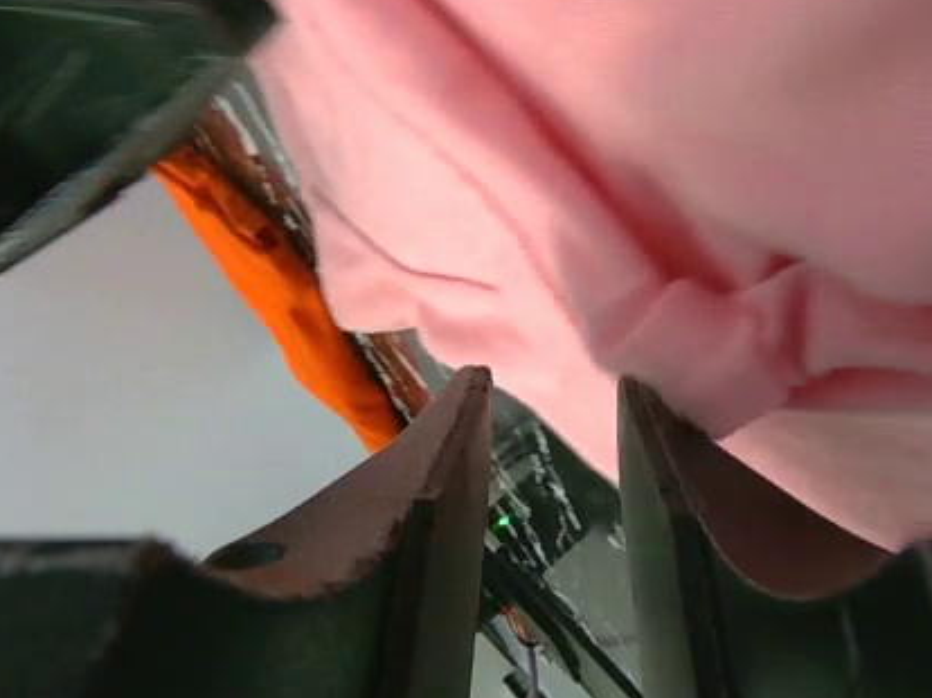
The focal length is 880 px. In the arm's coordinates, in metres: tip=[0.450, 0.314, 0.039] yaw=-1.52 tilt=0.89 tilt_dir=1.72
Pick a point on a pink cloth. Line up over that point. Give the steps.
Pink cloth: at (786, 68)
Spot straight below the gripper: (627, 323)
Error right in the picture ≈ 0.018 m
Error up in the picture ≈ 0.070 m
Picture right, in the arm's axes = (cos(yaw), sin(yaw)) = (cos(-1.52), sin(-1.52)) = (0.051, -0.999)
Picture up, in the arm's axes = (-sin(yaw), cos(yaw)) = (0.999, 0.051)
Move = error right × picture right + error up × picture up = 0.018 × (0.051, -0.999) + 0.070 × (0.999, 0.051) = (0.071, -0.014) m
New position = tip + move = (0.450, 0.314) + (0.071, -0.014) = (0.521, 0.300) m
Distance to move = √(0.071² + (-0.014)²) = 0.072 m
Lined up to begin with (within 0.02 m)? 0.072 ≥ 0.02, so no
